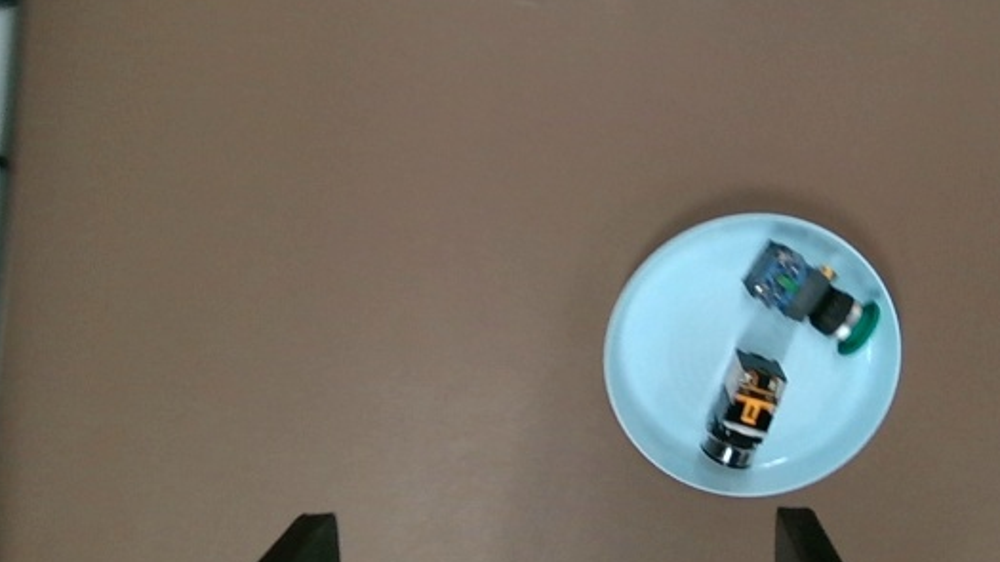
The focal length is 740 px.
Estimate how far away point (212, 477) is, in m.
0.498
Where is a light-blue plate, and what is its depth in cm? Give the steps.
Position in the image: (680, 319)
Edges: (604, 355), (900, 355)
Size in pixels = 900 − 604 = 296 px
Actual size ≈ 18.4 cm
Depth = focal length × actual size / size in pixels = 740 × 18.4 / 296 = 46.0 cm
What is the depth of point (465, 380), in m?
0.482
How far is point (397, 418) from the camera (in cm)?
48.8
